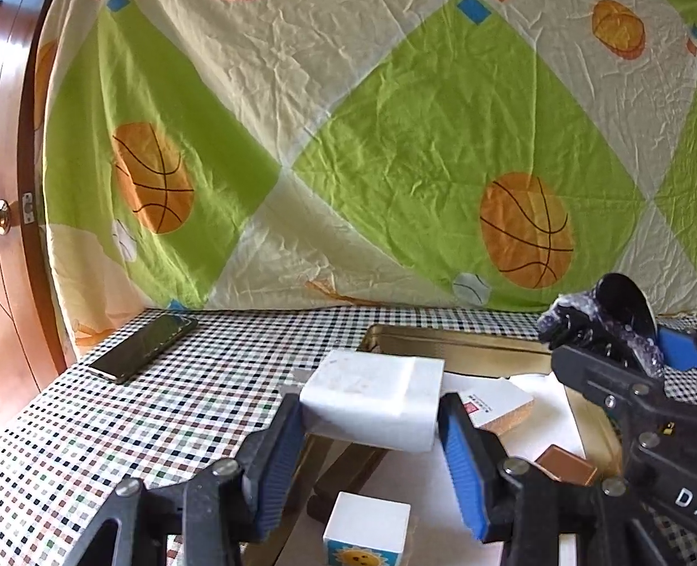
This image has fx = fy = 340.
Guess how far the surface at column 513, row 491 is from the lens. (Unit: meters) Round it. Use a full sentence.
The surface at column 513, row 491 lies at roughly 0.06 m from the camera.
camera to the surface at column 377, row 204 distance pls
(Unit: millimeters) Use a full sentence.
Measured from the camera, the surface at column 377, row 204 is 419 mm away.
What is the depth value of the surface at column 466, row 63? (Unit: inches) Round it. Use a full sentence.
Along the camera's viewing axis, the surface at column 466, row 63 is 14 in out.
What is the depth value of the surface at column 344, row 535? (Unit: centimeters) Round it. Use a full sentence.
Looking through the camera, the surface at column 344, row 535 is about 13 cm away.
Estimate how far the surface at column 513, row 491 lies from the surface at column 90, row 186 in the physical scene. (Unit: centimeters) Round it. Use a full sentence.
The direct distance between the surface at column 90, row 186 and the surface at column 513, row 491 works out to 60 cm.
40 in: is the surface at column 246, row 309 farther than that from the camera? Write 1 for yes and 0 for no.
0
